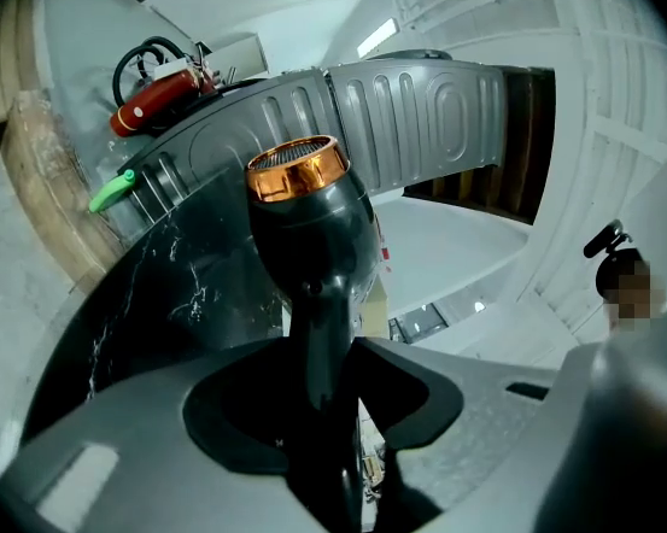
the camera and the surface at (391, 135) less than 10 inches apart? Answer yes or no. no
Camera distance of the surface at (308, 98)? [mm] approximately 415 millimeters
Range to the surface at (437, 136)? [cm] approximately 55.8 centimeters
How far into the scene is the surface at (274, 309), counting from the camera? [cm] approximately 33.9 centimeters
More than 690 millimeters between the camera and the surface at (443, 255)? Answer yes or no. yes
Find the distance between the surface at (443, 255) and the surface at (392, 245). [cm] approximately 45.9 centimeters
